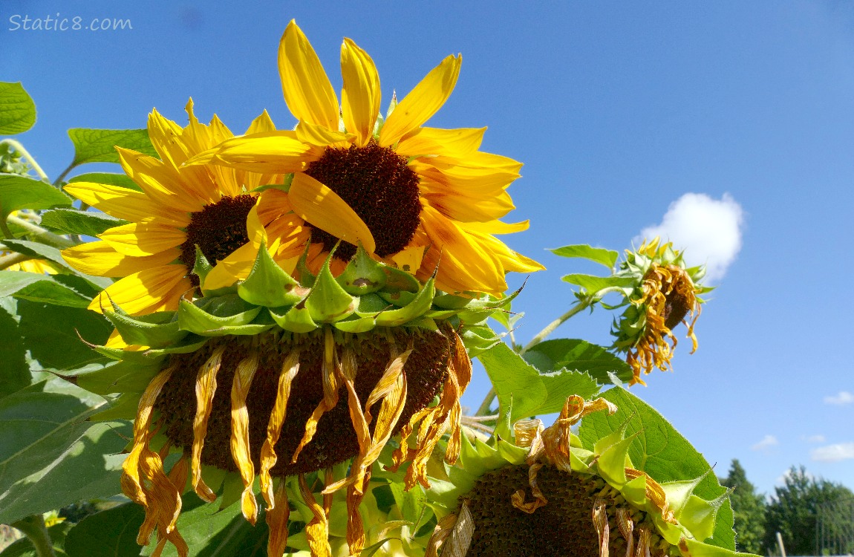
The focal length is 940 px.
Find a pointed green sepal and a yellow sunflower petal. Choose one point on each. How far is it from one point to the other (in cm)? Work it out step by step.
Pointed green sepal: pixel (119, 378), depth ≈ 48.6 cm
Yellow sunflower petal: pixel (243, 433), depth ≈ 45.9 cm
Offset across the image ≈ 7.4 cm
Depth offset = 48.6 − 45.9 = 2.7 cm
Total distance = √(offset across the image² + depth offset²) = √(7.4² + 2.7²) = 7.9 cm
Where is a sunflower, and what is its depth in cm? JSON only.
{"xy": [379, 180], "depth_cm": 51.1}
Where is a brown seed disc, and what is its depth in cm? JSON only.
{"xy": [301, 391], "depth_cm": 47.5}
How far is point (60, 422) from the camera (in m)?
0.638
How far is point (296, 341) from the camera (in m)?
0.466
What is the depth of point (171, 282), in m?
0.558
